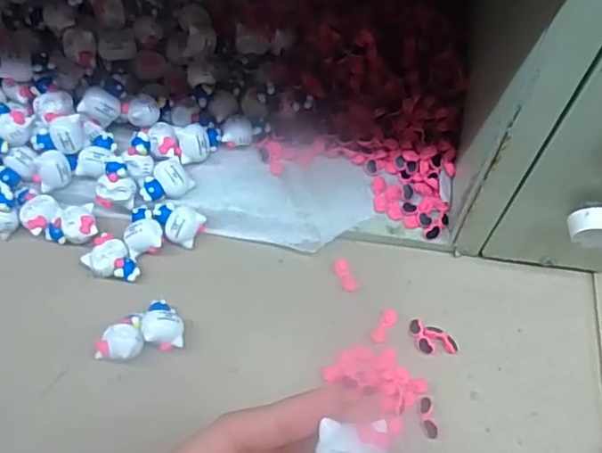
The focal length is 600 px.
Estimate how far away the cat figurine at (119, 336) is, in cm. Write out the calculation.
Endpoints: (95, 344), (144, 343)
Physical size ≈ 2.9 cm
Size in pixels = √((144 − 95)² + (344 − 343)²) = 49 px
Depth = focal length × physical size / size in pixels = 600 × 2.9 / 49 = 35.5 cm
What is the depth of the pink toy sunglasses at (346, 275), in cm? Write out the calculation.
Endpoints: (337, 259), (352, 291)
Physical size ≈ 2.3 cm
Size in pixels = √((352 − 337)² + (291 − 259)²) = 35 px
Depth = focal length × physical size / size in pixels = 600 × 2.3 / 35 = 39.4 cm
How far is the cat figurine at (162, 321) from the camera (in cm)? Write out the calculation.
Endpoints: (162, 299), (162, 350)
Physical size ≈ 3.1 cm
Size in pixels = 350 − 299 = 51 px
Depth = focal length × physical size / size in pixels = 600 × 3.1 / 51 = 36.5 cm
